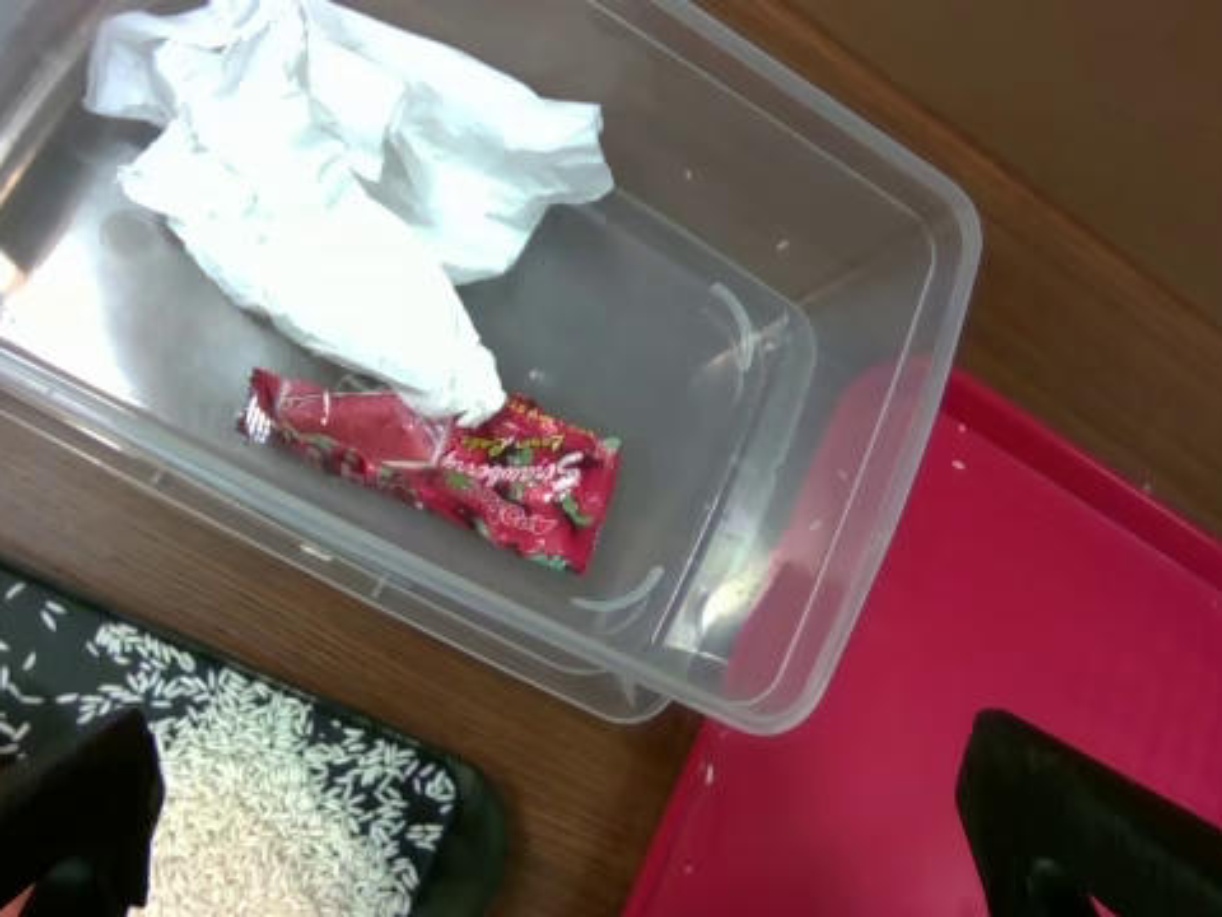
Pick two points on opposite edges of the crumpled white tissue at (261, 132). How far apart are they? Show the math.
Actual size: about 15.7 cm
Opposite edges: (93, 46), (515, 262)
Apparent size = sqrt((515 - 93)^2 + (262 - 46)^2) = 474 px
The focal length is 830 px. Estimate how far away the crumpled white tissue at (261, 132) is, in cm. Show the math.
Depth = focal length * actual size / apparent size = 830 * 15.7 / 474 = 27.5 cm
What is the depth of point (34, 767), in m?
0.076
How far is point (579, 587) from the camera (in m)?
0.315
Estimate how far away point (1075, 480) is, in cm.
38.6
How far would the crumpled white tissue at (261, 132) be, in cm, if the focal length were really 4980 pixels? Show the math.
Depth = focal length * actual size / apparent size = 4980 * 15.7 / 474 = 164.9 cm
